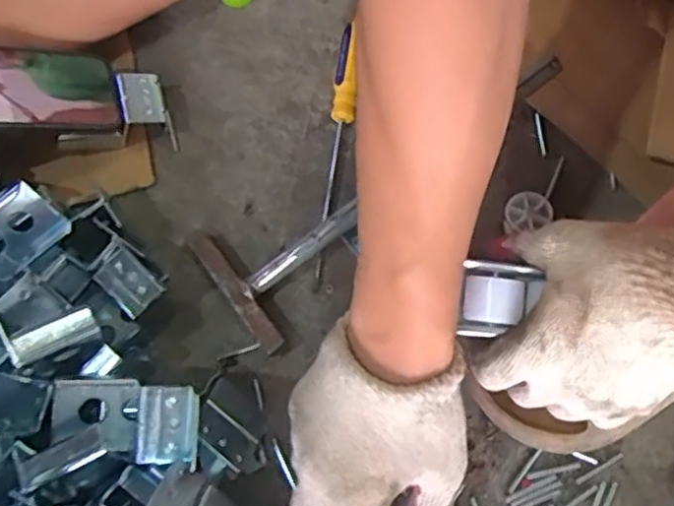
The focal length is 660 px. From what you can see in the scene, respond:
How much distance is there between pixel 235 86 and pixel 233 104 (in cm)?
1.7

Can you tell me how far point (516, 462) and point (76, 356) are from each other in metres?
0.30

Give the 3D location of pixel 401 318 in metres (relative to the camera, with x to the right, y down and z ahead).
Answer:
(0.033, 0.033, 0.330)

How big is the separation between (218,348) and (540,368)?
24.3 cm

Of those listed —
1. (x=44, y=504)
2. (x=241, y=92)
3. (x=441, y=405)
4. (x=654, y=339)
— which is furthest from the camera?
(x=241, y=92)

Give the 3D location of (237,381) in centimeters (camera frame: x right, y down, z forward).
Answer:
(-6.9, 9.1, 47.9)

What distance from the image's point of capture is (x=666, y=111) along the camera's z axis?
0.48 metres

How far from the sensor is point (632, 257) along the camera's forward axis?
313 millimetres

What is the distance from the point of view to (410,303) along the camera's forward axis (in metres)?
0.33

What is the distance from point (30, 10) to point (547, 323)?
44.1 cm

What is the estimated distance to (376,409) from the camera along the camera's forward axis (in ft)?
1.12

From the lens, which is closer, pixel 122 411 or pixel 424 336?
pixel 424 336

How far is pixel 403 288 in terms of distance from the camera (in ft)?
1.06

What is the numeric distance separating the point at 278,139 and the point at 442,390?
0.28 metres

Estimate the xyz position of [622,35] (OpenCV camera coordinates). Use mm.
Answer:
(234, -178, 513)

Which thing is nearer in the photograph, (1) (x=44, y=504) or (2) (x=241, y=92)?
(1) (x=44, y=504)

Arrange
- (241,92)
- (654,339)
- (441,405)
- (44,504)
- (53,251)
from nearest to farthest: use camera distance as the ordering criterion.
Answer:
(654,339)
(441,405)
(44,504)
(53,251)
(241,92)

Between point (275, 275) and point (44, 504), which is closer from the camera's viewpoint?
point (44, 504)

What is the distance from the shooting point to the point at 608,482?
0.43 metres

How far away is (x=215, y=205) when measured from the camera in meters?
0.52

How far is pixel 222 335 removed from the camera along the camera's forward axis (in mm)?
492

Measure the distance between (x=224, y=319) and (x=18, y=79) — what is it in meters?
0.23

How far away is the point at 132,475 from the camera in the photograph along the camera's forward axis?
1.331 feet
